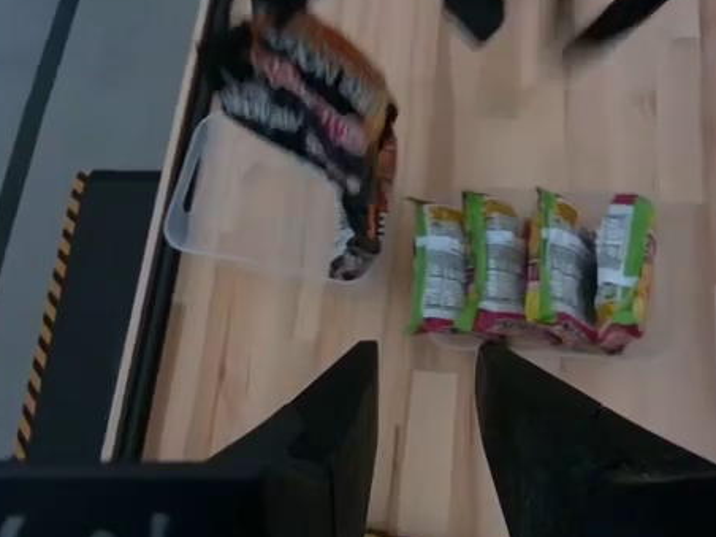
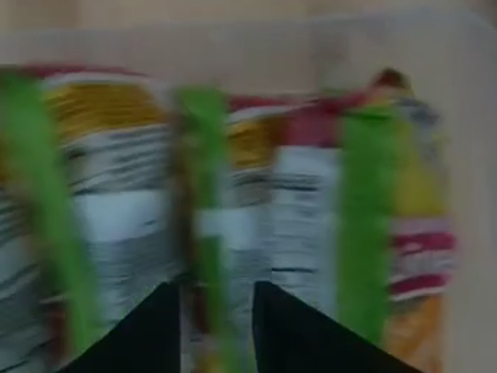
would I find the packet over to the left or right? left
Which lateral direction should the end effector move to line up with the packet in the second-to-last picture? right
